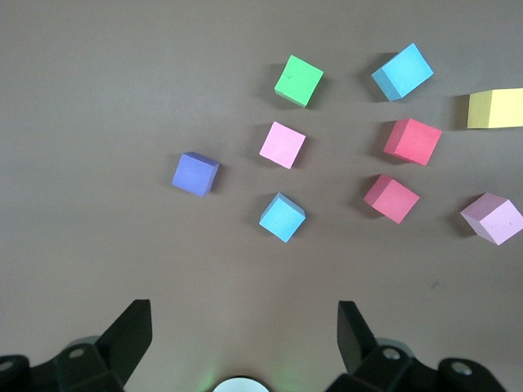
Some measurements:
To be horizontally centred in the wrist-camera photo, does the yellow block near column 493, row 108 need to move right or left? left
Quick check: is the red block near column 413, row 140 more than 10 centimeters wide? Yes or no? No
Assuming the green cube near column 298, row 81 stays put, should the pink cube near column 283, row 142 be carried down or up in the picture to reach it? up
The red block near column 413, row 140 stays put; if you carried the green cube near column 298, row 81 there, would you move it right or left across the image? right
Does the pink cube near column 283, row 142 have a width above 3 centimeters? Yes or no? Yes
In the photo, is the red block near column 413, row 140 right or left of the pink cube near column 283, row 142? right
